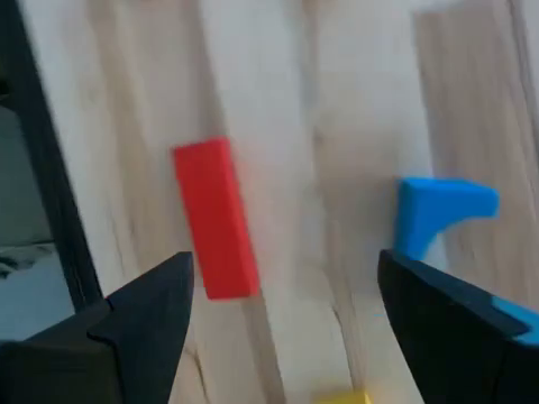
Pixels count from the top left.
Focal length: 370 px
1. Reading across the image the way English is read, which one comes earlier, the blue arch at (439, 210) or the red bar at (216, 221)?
The red bar.
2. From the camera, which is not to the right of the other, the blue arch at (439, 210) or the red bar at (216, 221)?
The red bar.
